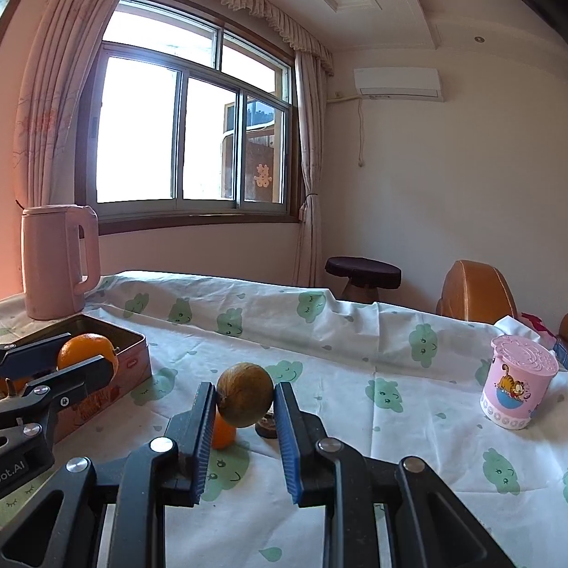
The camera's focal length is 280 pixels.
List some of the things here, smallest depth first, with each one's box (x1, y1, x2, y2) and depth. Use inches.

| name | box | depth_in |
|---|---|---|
| small dark round object | [255, 411, 277, 439] | 9.0 |
| pink electric kettle | [22, 205, 100, 320] | 17.6 |
| black round stool | [325, 257, 401, 304] | 72.5 |
| pink curtain | [293, 52, 327, 287] | 93.9 |

